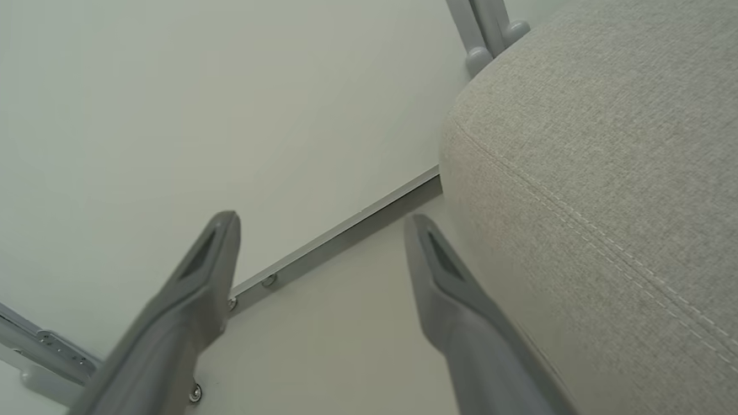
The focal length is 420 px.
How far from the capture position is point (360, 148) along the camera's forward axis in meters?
0.719

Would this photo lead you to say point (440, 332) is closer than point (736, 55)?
Yes

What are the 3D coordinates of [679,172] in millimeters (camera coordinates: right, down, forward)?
(161, -19, 235)

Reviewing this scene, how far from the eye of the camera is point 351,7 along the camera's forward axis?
592 mm

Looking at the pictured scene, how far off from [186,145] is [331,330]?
1.325 ft

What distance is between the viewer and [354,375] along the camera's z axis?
2.134 ft

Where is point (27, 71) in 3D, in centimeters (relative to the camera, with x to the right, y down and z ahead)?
(-48.0, -19.3, 50.2)

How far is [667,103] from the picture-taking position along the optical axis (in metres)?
0.261

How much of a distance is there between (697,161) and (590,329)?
108mm

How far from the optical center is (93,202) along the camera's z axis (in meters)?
0.636

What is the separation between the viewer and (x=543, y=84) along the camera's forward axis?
337 mm

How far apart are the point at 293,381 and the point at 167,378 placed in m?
0.687

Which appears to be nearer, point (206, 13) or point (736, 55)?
point (736, 55)

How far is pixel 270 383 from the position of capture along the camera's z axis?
71.3 cm

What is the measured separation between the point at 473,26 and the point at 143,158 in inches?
22.31

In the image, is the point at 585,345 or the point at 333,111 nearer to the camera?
the point at 585,345

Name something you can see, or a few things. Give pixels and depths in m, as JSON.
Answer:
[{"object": "sofa", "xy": [652, 184], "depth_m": 0.242}]

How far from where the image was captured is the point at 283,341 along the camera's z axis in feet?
2.518
